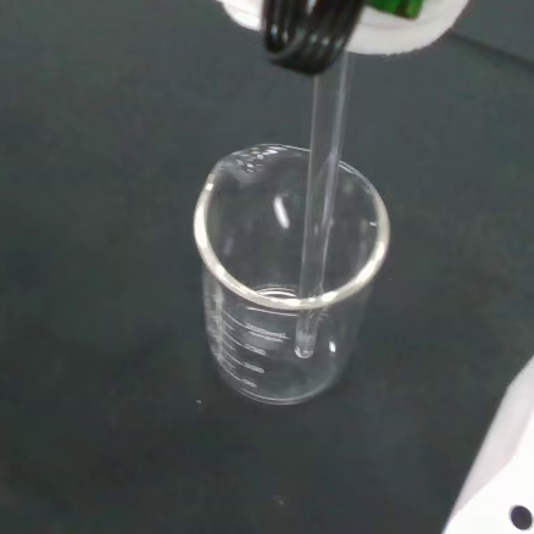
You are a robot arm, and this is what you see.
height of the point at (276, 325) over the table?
8.0 cm
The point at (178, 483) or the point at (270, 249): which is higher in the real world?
the point at (270, 249)
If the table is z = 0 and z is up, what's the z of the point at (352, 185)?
9.5 cm
